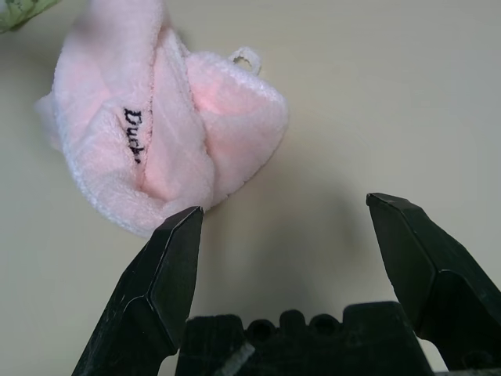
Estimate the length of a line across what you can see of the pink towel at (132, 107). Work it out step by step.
True span ≈ 12.6 cm
Edges: (61, 51), (236, 189)
Span in pixels = sqrt((236 - 61)^2 + (189 - 51)^2) = 223 px
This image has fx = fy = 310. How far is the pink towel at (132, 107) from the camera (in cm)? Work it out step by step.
Distance = focal length * true span / span in pixels = 310 * 12.6 / 223 = 17.5 cm
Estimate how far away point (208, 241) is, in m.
0.18
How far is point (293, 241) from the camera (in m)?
0.18
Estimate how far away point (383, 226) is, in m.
0.11
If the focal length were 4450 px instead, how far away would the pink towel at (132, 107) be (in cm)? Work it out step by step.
Distance = focal length * true span / span in pixels = 4450 * 12.6 / 223 = 251.4 cm
